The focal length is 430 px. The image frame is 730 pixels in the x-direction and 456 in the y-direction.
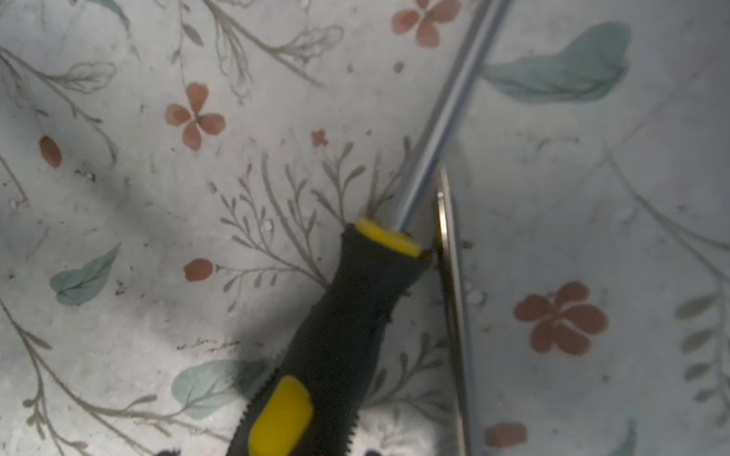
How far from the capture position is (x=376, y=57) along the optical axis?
0.10m

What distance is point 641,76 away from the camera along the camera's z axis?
0.320 feet

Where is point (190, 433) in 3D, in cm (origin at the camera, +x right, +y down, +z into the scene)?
(-5.0, 5.5, 11.4)

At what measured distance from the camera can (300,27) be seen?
95 millimetres

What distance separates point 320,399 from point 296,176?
47 mm

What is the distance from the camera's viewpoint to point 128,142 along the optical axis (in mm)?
99

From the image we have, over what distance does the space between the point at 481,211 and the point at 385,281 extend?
2.7 centimetres

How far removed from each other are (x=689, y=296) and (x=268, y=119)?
95 millimetres

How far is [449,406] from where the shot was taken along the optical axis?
0.364ft

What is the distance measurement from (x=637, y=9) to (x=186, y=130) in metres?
0.09

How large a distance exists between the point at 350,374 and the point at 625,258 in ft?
0.20

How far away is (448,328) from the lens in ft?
0.35

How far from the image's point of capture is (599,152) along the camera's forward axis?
0.328ft

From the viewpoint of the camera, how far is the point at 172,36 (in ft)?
0.31

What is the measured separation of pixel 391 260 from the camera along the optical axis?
9.0 centimetres

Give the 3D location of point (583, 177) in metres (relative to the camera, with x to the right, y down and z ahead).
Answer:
(0.043, -0.010, 0.101)

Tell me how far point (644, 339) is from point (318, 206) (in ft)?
0.24

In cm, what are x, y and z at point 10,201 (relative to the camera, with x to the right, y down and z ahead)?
(-9.8, -0.7, 10.2)
